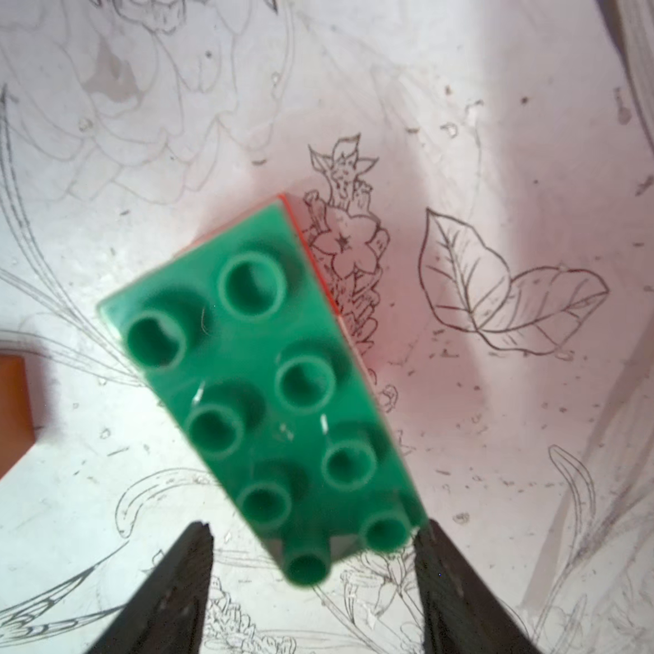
Estimate the left/right move needed to align the gripper with the green brick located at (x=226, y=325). Tell me briefly.
From here, 0.5 inches left.
Range to the green brick? Tell me briefly.
2.2 inches from the camera.
